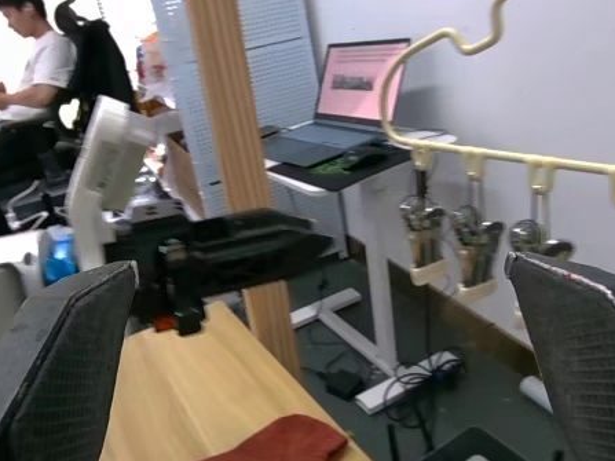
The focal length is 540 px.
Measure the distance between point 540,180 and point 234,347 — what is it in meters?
0.40

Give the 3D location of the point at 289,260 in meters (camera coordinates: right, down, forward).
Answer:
(-0.009, 0.015, 0.271)

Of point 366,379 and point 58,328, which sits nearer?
point 58,328

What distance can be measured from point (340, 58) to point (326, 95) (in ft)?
0.35

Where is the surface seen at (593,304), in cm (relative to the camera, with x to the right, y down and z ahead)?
(4.2, 1.1, 8.1)

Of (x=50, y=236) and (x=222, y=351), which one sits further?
(x=222, y=351)

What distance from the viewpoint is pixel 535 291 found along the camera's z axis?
3.90 inches

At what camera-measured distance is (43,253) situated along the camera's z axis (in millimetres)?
247

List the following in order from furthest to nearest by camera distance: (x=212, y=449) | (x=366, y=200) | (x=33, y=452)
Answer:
(x=366, y=200)
(x=212, y=449)
(x=33, y=452)

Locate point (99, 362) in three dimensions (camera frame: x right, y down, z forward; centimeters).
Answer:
(-3.3, 2.1, 8.4)

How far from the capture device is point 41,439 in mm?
65

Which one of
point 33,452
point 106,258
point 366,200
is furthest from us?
point 366,200

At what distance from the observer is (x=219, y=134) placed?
51.9cm

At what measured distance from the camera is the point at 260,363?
0.54m

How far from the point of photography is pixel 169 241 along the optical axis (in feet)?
0.84

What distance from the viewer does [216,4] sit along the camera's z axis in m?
0.48

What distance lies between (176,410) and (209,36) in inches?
13.73

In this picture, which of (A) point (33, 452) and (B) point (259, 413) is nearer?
(A) point (33, 452)

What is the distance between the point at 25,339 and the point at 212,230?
0.20 m

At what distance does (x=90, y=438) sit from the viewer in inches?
3.08

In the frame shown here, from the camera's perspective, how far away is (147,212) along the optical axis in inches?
10.38

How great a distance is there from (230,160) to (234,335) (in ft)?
0.65
